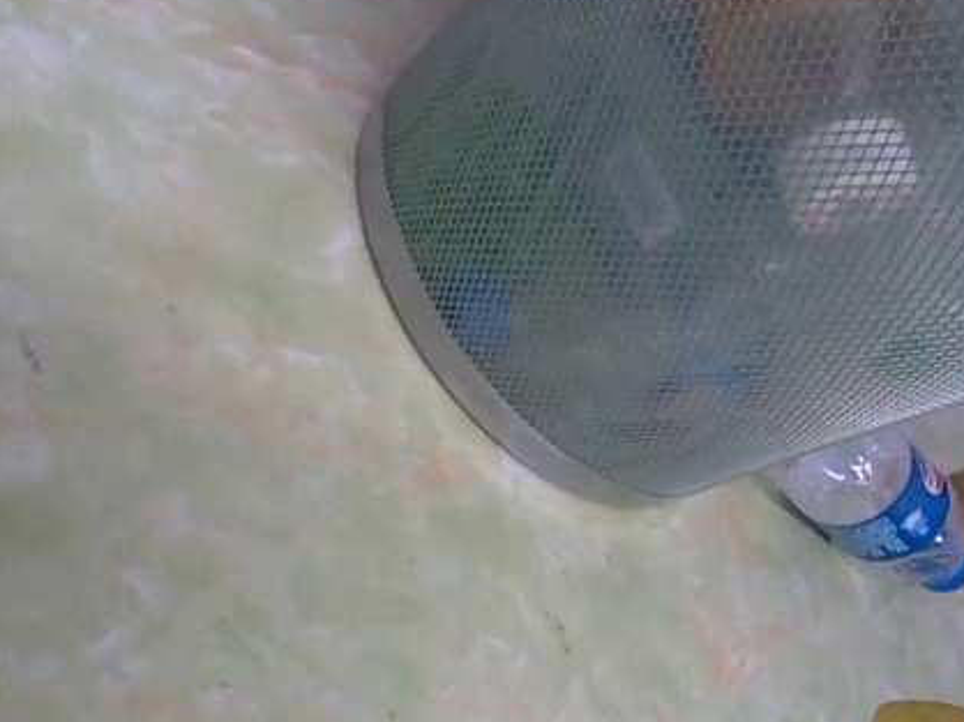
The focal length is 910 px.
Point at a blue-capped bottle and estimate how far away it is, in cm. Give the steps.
Pixel: (872, 490)
Opposite edges: (849, 552), (933, 467)
Apparent size = √((933 − 849)² + (552 − 467)²) = 120 px
Physical size ≈ 5.3 cm
Distance from the camera = focal length × physical size ÷ apparent size = 910 × 5.3 ÷ 120 = 40.2 cm
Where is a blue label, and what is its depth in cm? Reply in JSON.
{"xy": [909, 529], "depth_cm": 40.6}
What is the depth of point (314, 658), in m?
0.243
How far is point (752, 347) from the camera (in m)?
0.247
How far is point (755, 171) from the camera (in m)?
0.219
